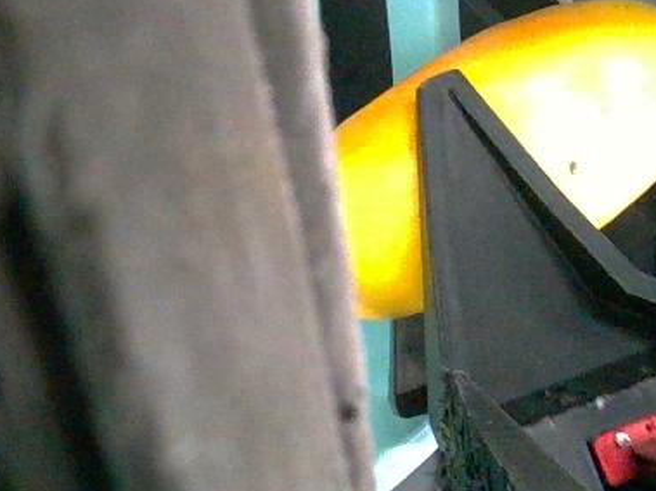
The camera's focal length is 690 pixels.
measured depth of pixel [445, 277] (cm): 13.3
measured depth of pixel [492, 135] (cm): 14.0
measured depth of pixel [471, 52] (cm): 15.7
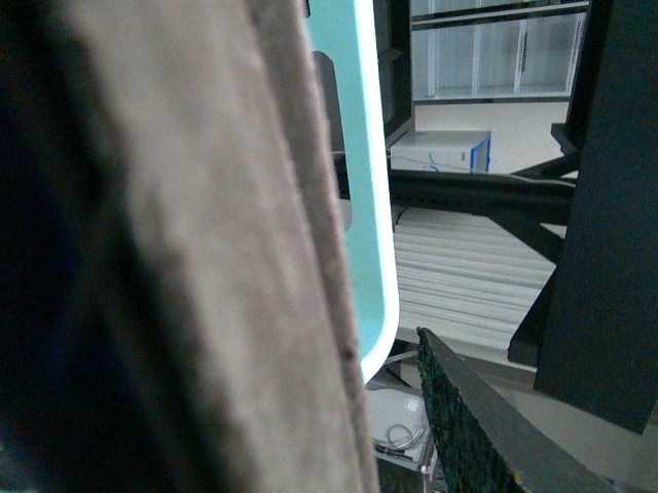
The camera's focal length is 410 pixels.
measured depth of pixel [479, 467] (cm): 7.0
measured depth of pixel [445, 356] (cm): 8.7
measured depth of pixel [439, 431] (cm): 8.6
